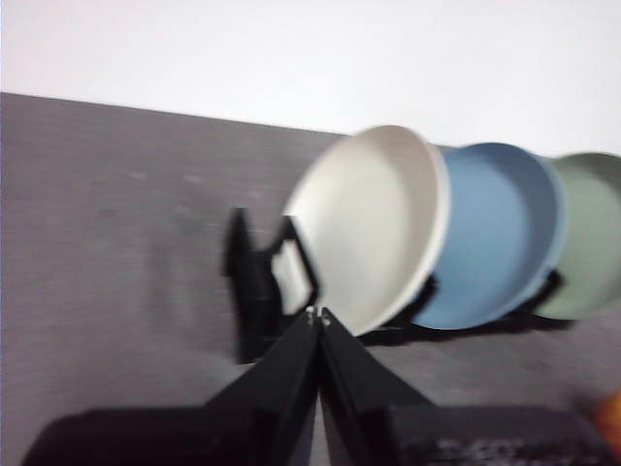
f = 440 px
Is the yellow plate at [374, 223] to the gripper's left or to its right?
right
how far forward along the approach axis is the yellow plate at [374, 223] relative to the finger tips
274 mm
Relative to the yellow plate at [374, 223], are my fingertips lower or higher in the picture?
lower
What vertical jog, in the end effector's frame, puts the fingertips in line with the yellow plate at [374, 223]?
64 mm down
